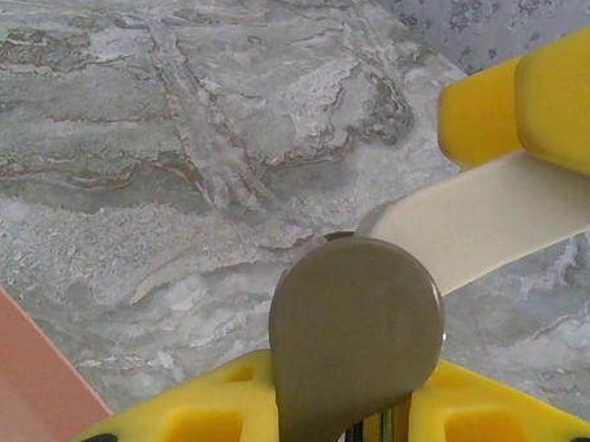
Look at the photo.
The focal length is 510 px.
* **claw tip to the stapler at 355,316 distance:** 1.0in.
